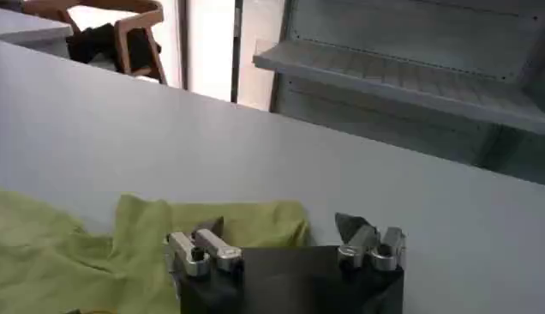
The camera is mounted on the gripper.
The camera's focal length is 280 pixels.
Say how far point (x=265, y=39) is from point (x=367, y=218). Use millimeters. 1327
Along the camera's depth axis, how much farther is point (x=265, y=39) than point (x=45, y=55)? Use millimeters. 884
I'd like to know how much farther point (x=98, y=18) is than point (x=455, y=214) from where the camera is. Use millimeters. 1485
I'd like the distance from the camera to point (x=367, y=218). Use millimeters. 256
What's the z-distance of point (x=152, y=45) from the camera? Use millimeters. 1465
